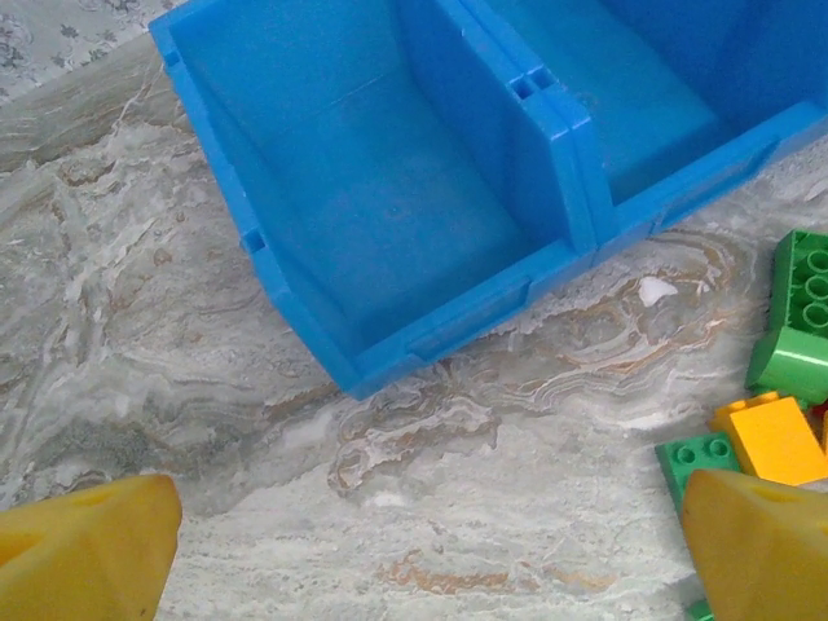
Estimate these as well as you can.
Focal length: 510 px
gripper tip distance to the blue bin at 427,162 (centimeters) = 30
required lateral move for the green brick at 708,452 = right
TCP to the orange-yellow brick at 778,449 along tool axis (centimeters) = 12
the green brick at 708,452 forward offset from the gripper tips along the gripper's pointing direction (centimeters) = 13
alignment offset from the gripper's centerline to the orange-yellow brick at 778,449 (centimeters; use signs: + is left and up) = [-17, -9]
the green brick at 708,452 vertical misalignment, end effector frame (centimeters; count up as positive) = -10
